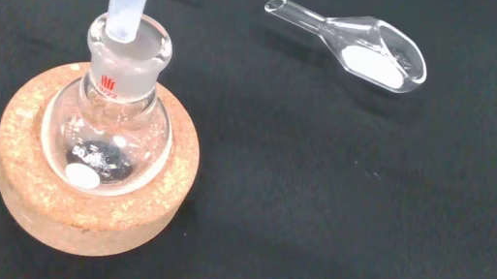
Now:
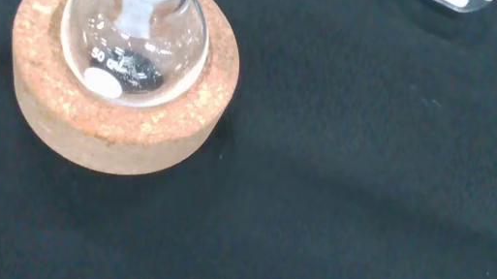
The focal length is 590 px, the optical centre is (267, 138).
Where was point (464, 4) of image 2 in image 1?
[399, 86]
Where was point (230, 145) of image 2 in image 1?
[193, 223]
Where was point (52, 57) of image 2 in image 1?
[34, 156]
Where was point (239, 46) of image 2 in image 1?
[199, 136]
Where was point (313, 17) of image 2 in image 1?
[266, 103]
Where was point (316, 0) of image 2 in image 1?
[268, 87]
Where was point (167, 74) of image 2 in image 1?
[135, 164]
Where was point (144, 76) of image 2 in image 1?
[115, 167]
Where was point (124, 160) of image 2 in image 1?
[97, 244]
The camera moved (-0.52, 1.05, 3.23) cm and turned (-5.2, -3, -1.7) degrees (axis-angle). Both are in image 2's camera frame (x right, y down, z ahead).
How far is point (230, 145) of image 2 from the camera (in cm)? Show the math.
Same point in image 1: (193, 223)
Lens distortion: small
Without the rotation = (193, 223) rotated by (5.2, 3, 1.7) degrees = (223, 167)
Disparity in y = 167 - 145 = 22 px
Pixels from centre = 167 - 138 = 29 px
Depth = (focal length * move down - pixels from centre * move ahead) / disparity = (590 * 1.05 - 29 * 3.23) / 22 = (619.5 - 93.67) / 22 = 525.83 / 22 = 23.9 cm
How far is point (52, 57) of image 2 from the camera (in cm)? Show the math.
Same point in image 1: (34, 156)
Lens distortion: small
Without the rotation = (34, 156) rotated by (5.2, 3, 1.7) degrees = (69, 96)
Disparity in y = 96 - 57 = 39 px
Pixels from centre = 96 - 138 = -42 px
Depth = (focal length * move down - pixels from centre * move ahead) / disparity = (590 * 1.05 - (-42) * 3.23) / 39 = (619.5 - (-135.66)) / 39 = 755.16 / 39 = 19.4 cm
